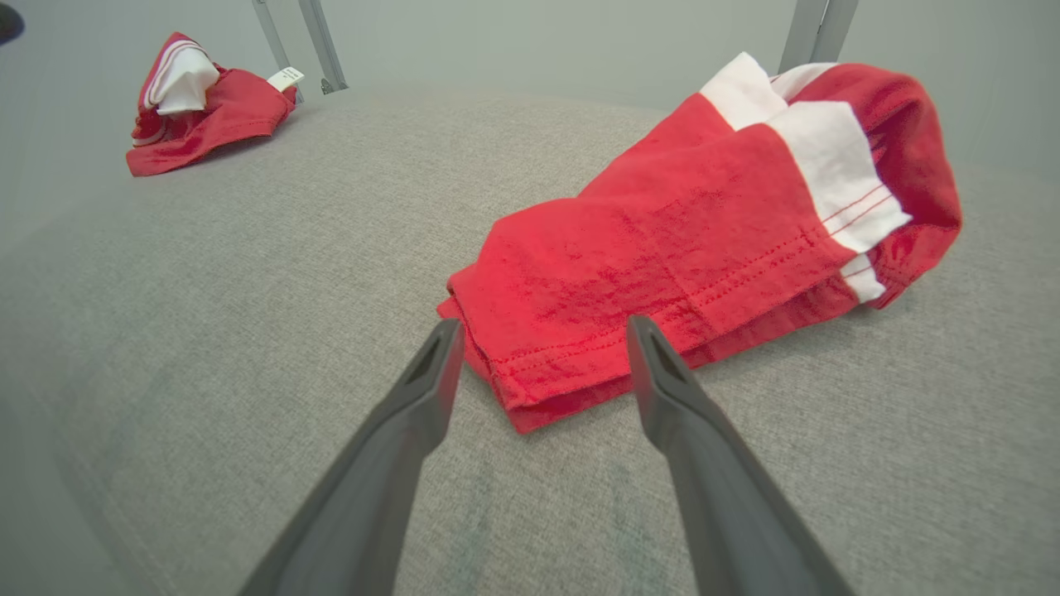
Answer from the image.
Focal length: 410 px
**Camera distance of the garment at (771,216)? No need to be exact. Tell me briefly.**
The garment at (771,216) lies at roughly 147 mm from the camera.

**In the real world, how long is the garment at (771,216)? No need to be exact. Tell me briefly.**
Tip to tip, the garment at (771,216) measures about 205 mm.

